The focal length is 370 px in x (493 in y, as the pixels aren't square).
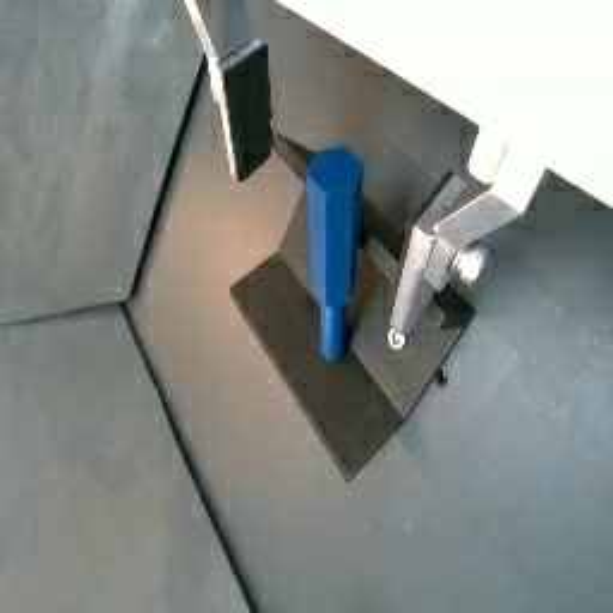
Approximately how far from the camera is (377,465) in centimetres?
22.2

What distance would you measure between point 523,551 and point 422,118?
17.1 centimetres

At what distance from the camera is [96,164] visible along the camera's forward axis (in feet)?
1.14

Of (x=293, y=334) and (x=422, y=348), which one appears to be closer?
(x=422, y=348)

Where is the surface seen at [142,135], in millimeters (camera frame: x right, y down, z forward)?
(-142, -116, 336)

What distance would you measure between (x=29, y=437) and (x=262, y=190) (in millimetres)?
288

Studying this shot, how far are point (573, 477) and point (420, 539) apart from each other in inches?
3.15

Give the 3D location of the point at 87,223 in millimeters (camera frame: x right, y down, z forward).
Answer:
(-211, -61, 367)

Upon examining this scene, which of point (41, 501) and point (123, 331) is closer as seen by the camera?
point (41, 501)

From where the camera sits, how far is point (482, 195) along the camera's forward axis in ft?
0.27

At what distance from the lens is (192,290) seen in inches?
13.22

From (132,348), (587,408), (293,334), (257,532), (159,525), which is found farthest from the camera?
(132,348)

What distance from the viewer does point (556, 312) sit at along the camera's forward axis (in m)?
0.17

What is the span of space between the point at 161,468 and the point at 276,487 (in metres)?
0.12

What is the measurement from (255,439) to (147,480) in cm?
11.5

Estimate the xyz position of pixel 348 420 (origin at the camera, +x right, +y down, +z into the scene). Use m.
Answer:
(0.026, 0.047, 0.204)

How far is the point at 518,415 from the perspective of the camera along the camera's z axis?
0.576 ft

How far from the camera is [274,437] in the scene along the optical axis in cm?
27.4

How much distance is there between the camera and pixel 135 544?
30.6 cm

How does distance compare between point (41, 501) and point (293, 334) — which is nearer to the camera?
point (293, 334)

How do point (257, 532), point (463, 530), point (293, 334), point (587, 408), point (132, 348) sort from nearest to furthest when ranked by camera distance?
point (587, 408) < point (463, 530) < point (293, 334) < point (257, 532) < point (132, 348)

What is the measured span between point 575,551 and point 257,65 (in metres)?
0.20

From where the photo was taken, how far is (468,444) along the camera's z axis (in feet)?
0.62
